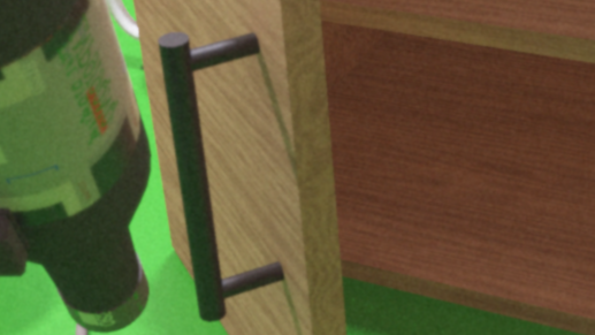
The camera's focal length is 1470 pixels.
Between the bottle located at 4,83 and the point at 581,282, the one lying at greater depth is the point at 581,282.
The direct distance between the bottle located at 4,83 and the point at 456,309 works out to 409 millimeters.
The depth of the point at 586,276 is 703 millimeters.
Relative to the camera, the point at 456,309 sits at a depth of 706 millimeters.
The depth of the point at 328,31 is 855 millimeters.
Relative to the camera, the point at 371,78 is deeper than the point at 146,252 by 115 millimeters.
